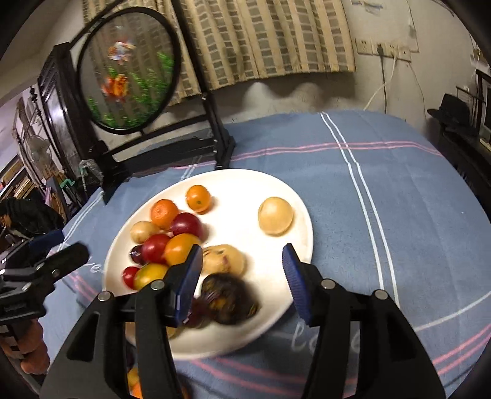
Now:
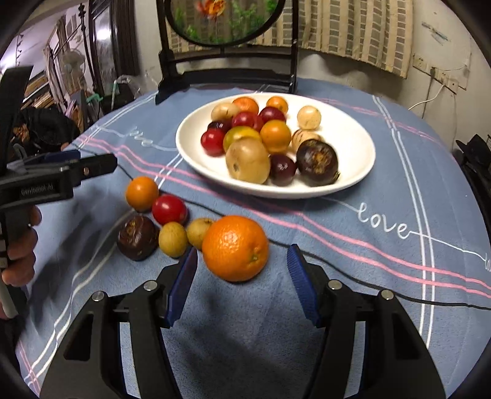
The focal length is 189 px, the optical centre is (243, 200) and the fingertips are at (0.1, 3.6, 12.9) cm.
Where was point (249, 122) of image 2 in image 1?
[157, 251]
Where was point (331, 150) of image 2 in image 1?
[234, 289]
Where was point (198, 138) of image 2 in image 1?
[121, 274]
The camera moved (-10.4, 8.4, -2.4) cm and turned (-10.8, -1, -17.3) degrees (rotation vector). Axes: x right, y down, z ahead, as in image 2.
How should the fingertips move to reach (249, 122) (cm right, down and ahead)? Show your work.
In image 1: (157, 251)
Lens distortion: too large to triangulate
Estimated depth ~ 21.1 cm
Right of the camera ~ 0.8 cm
Down from the camera ~ -9.3 cm
Offset = (right, down, depth) - fingertips = (0.8, -9.3, 21.1) - (0.1, 3.6, 12.9) = (0.7, -12.9, 8.2) cm
Between the fingers? no
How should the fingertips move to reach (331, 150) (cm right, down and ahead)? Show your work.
In image 1: (234, 289)
Lens distortion: too large to triangulate
Estimated depth ~ 16.2 cm
Right of the camera ~ 8.4 cm
Down from the camera ~ -4.8 cm
Offset = (right, down, depth) - fingertips = (8.4, -4.8, 16.2) - (0.1, 3.6, 12.9) = (8.3, -8.4, 3.3) cm
Between the fingers? no
